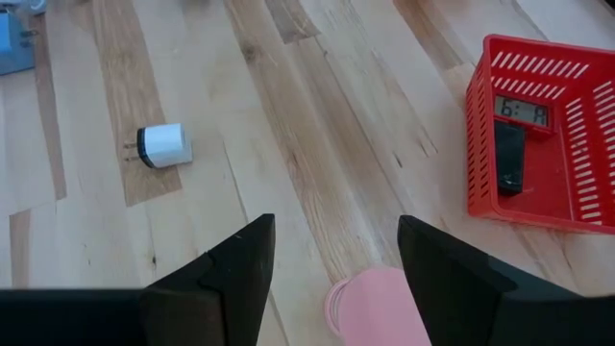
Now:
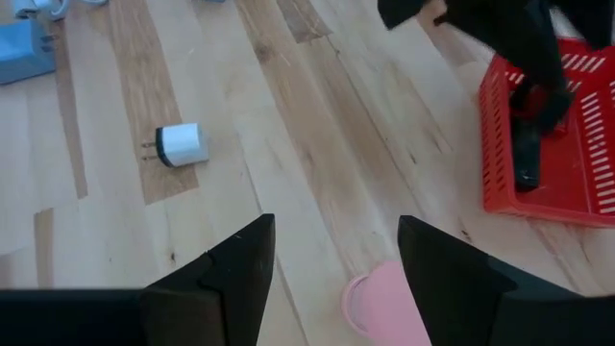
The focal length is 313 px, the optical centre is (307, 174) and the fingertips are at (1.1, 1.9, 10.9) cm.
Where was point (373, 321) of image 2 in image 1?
[355, 327]
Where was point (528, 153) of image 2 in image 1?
[512, 157]
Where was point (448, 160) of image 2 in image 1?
[433, 164]
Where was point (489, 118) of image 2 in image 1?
[475, 123]
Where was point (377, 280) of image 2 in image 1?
[361, 284]
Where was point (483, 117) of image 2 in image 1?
[469, 122]
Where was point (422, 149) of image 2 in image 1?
[408, 152]
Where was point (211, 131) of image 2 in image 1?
[195, 132]
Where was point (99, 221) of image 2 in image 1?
[78, 223]
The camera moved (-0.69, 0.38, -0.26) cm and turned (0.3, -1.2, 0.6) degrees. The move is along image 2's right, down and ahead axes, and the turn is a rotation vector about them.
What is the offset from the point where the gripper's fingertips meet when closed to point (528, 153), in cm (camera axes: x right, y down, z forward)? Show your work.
Match in image 1: (512, 157)
Lens distortion: small
With the camera's turn undone = (512, 157) rotated by (-0.3, 1.2, -0.6) degrees = (521, 156)
Disparity in x = 521 − 528 = -7 px, too small to triangulate
Depth by eye ≈ 25.5 cm
Right of the camera ≈ 18.2 cm
Down from the camera ≈ -1.7 cm
From the fingertips = (right, down, depth) − fingertips = (18.2, -1.7, 25.5) − (1.1, 1.9, 10.9) = (17.1, -3.6, 14.6) cm
Would the fingertips close on that exact spot? no
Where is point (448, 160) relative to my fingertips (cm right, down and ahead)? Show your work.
Match in image 1: (433, 164)
Lens distortion: small
With the camera's turn undone = (433, 164) rotated by (-0.3, 1.2, -0.6) degrees = (441, 164)
Disparity in x = 441 − 448 = -7 px, too small to triangulate
Depth by eye ≈ 27.3 cm
Right of the camera = (x − centre x) × depth ÷ focal length = (448 − 307) × 27.3 ÷ 313 = 12.3 cm
Down from the camera = (y − centre y) × depth ÷ focal length = (160 − 174) × 27.3 ÷ 313 = -1.2 cm
From the fingertips = (right, down, depth) − fingertips = (12.3, -1.2, 27.3) − (1.1, 1.9, 10.9) = (11.2, -3.1, 16.4) cm
Would the fingertips close on that exact spot? no
